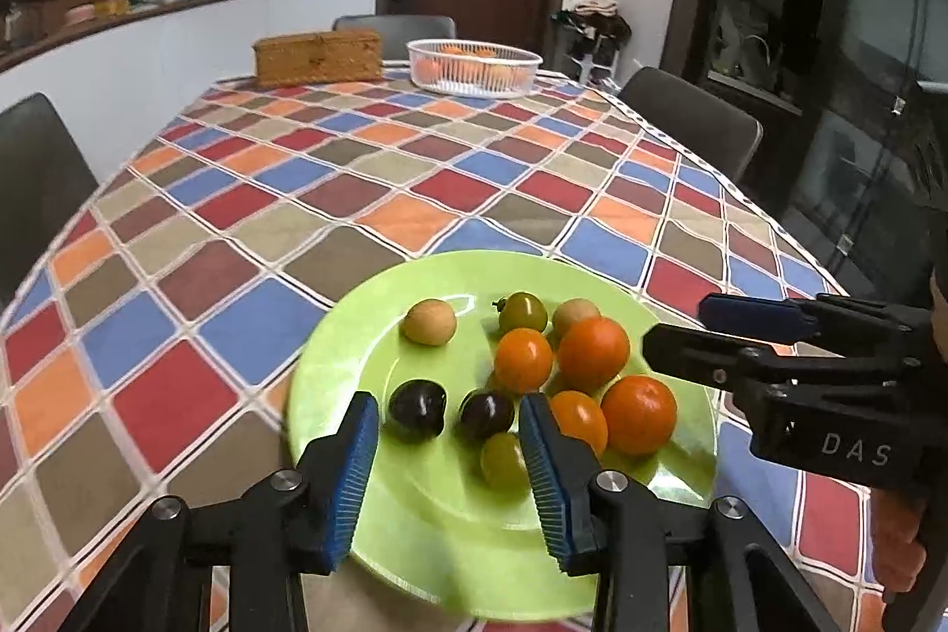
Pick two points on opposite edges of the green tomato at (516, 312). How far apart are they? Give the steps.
Real size ≈ 2.8 cm
Edges: (499, 313), (547, 312)
Size in the image = √((547 − 499)² + (313 − 312)²) = 48 px
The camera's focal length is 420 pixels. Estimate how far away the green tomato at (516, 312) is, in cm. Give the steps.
Distance from the camera = focal length × real size / size in the image = 420 × 2.8 / 48 = 24.5 cm
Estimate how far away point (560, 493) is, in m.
0.078
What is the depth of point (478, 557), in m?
0.140
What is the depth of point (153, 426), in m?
0.176
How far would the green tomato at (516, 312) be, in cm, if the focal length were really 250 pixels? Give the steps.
Distance from the camera = focal length × real size / size in the image = 250 × 2.8 / 48 = 14.6 cm
